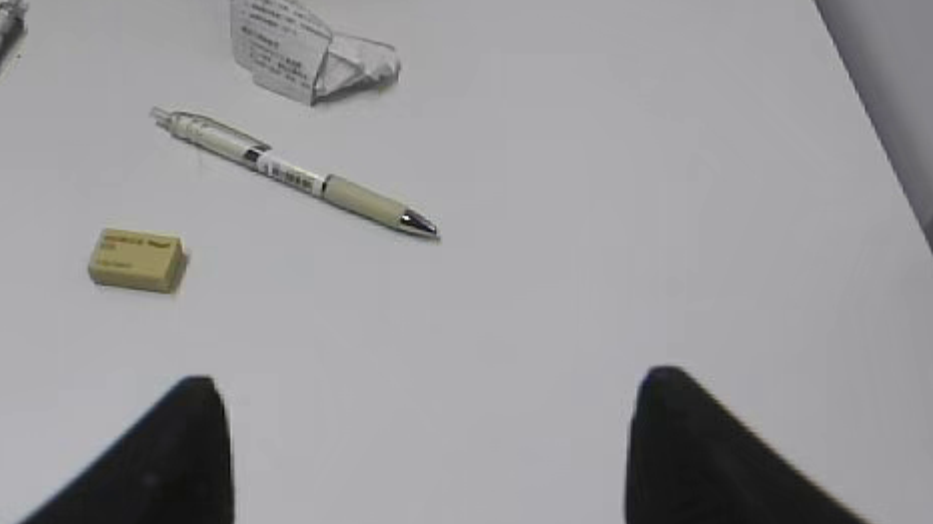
<question>To put the eraser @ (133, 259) where the paper @ (289, 49) is, should it go right or left in the photo?</question>
<answer>Right</answer>
<question>Is the gripper opening of 1cm wide enough to fit around the eraser? True or false?</question>
<answer>False</answer>
<question>In the camera's frame, what displacement brings the paper @ (289, 49) to where the pen @ (195, 129) is? Give left/right, up/down and forward/back.</question>
<answer>Left: 4.0cm, then down: 3.9cm, then back: 1.4cm</answer>
<question>in the photo, does the eraser have to go down or up to get to the paper @ (289, 49)?</question>
<answer>Up</answer>
